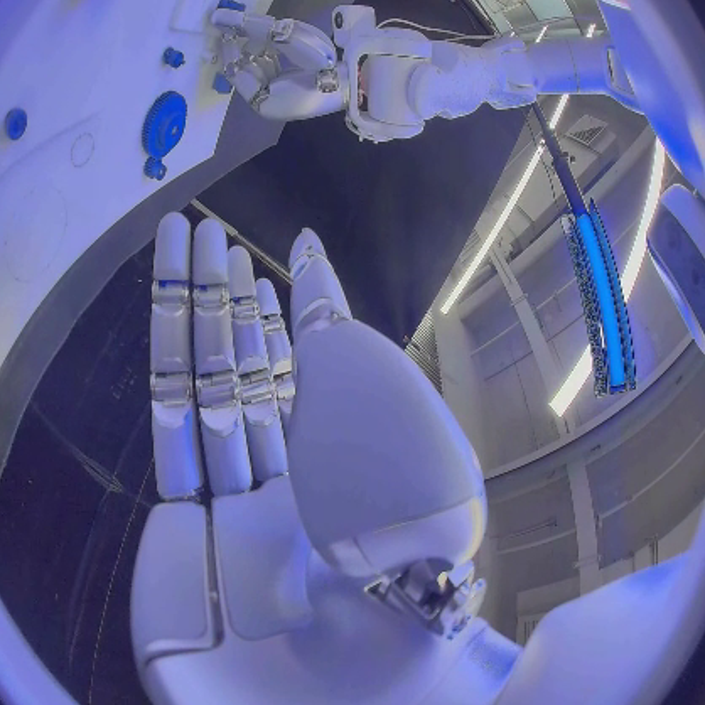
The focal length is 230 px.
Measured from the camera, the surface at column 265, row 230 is 986 mm away.
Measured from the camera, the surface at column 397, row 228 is 1131 mm away.
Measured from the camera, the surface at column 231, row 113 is 258 mm away.
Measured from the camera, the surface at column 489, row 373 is 2674 mm away.
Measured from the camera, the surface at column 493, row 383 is 2622 mm away.
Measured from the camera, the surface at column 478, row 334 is 2822 mm away.
